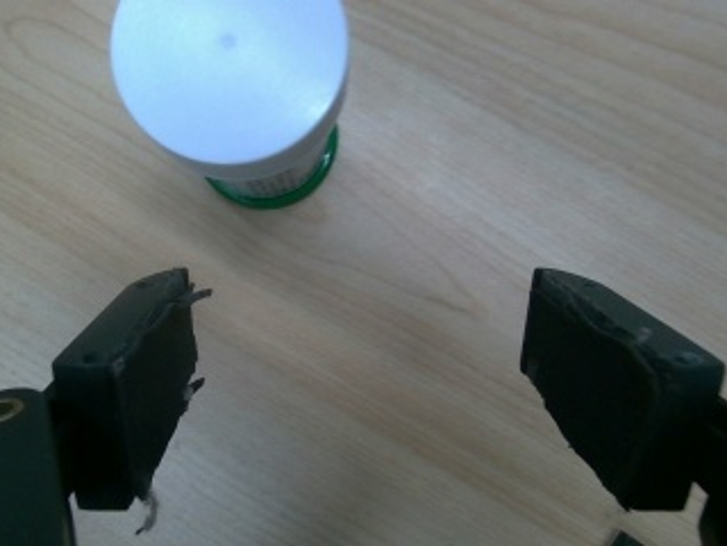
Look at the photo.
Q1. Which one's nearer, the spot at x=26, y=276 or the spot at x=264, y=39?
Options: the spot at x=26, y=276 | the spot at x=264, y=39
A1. the spot at x=264, y=39

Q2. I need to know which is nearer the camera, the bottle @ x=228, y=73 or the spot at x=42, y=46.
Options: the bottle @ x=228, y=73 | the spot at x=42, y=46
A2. the bottle @ x=228, y=73

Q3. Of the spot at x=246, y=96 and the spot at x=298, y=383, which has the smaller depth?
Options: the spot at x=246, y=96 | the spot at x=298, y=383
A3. the spot at x=246, y=96

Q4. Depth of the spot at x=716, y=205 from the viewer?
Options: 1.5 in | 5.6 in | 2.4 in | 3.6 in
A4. 5.6 in

